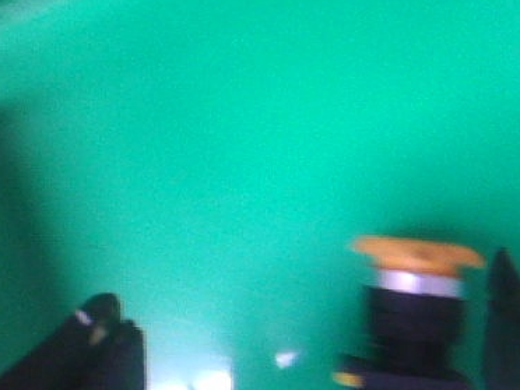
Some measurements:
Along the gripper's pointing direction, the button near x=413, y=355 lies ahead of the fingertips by 6.4 cm.
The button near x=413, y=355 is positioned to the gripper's right.
